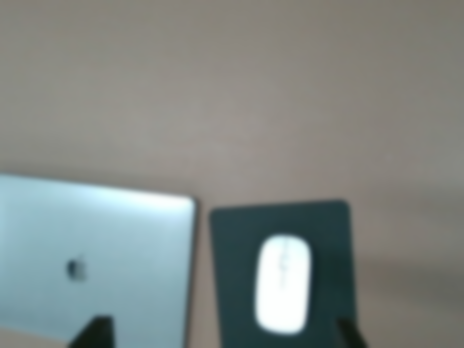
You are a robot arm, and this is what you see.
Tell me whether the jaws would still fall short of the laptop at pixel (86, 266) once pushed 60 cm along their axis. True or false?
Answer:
False
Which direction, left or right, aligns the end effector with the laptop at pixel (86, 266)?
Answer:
Left, judging by the image.
